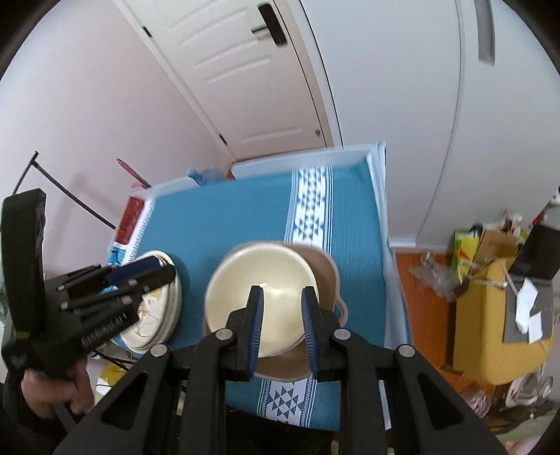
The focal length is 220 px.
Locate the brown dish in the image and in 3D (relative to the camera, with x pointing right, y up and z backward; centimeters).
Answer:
[325,277], at (4.6, -3.9, -21.1)

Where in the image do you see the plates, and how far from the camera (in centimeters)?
[164,308], 29.6 centimeters

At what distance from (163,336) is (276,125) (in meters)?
1.450

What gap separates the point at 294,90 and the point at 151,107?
885mm

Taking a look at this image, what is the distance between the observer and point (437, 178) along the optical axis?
49.0cm

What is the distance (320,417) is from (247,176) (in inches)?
16.67

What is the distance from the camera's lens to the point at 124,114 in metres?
0.793

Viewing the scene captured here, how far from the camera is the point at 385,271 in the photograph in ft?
0.767

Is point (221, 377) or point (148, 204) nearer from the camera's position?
point (221, 377)

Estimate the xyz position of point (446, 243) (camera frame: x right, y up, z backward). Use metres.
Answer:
(0.755, -0.024, -0.754)

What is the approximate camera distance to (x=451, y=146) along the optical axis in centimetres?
37.4

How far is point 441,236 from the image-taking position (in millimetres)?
728

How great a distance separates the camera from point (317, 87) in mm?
1030

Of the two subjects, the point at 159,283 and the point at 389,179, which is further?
the point at 389,179

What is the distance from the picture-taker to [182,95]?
1161 millimetres

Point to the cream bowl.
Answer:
[281, 274]

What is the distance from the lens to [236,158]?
174.9cm

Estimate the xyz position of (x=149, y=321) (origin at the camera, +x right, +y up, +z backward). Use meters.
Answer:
(-0.229, -0.146, -0.306)

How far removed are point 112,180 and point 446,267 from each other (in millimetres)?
1645

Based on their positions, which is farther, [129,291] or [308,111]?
[308,111]
